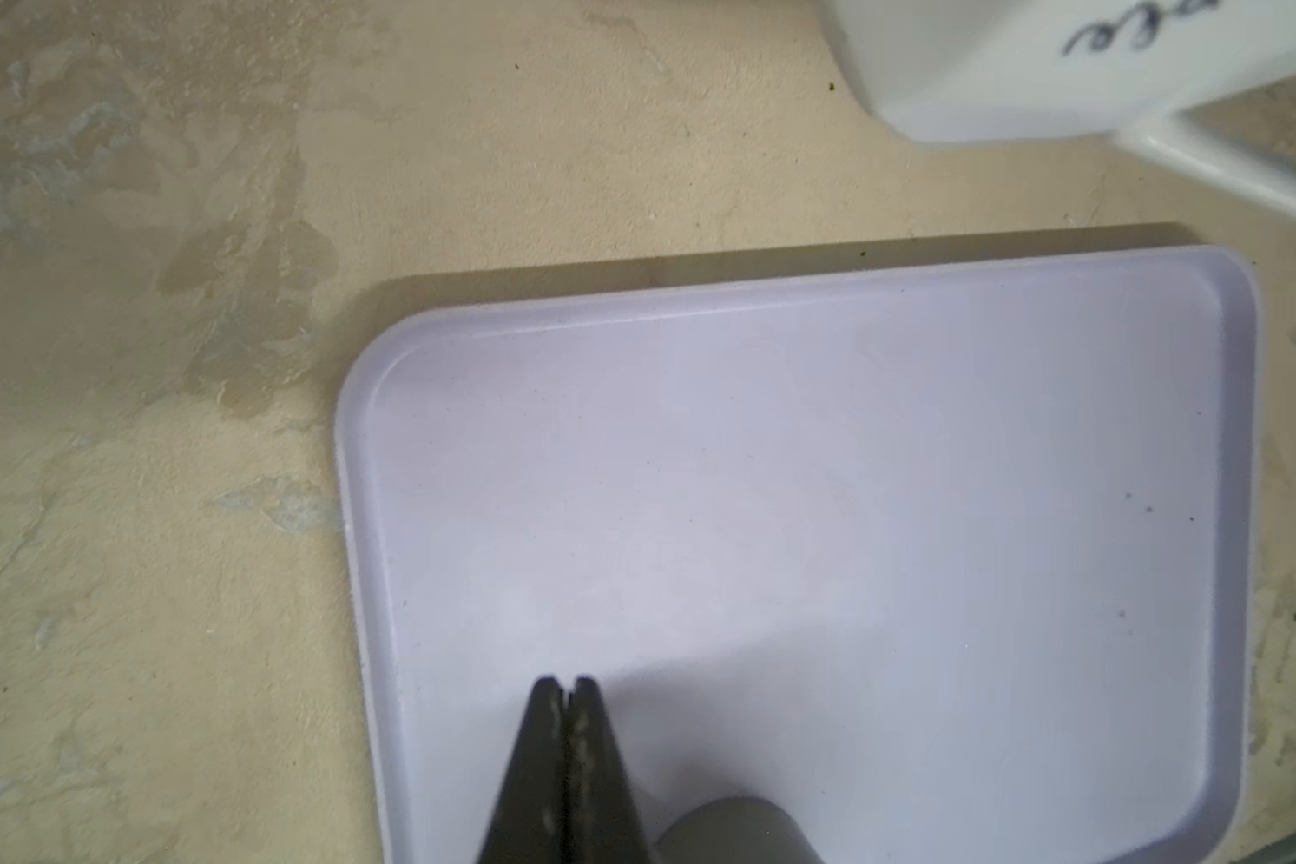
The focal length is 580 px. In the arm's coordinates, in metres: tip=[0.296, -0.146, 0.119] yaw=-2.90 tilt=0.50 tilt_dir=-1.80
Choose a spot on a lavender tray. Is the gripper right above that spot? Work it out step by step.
Lavender tray: at (855, 464)
Spot straight below the gripper: (506, 538)
Gap right in the picture ≈ 0.132 m
Gap up in the picture ≈ 0.018 m
Picture right, in the arm's axes = (cos(yaw), sin(yaw)) = (cos(-2.90), sin(-2.90)) = (-0.971, -0.239)
Picture up, in the arm's axes = (-sin(yaw), cos(yaw)) = (0.239, -0.971)
Move = gap right * picture right + gap up * picture up = 0.132 * (-0.971, -0.239) + 0.018 * (0.239, -0.971) = (-0.124, -0.049) m
New position = tip + move = (0.296, -0.146) + (-0.124, -0.049) = (0.172, -0.195) m
Distance to move = sqrt((-0.124)^2 + (-0.049)^2) = 0.133 m
Lined up (within 0.02 m)? 0.133 >= 0.02, so no
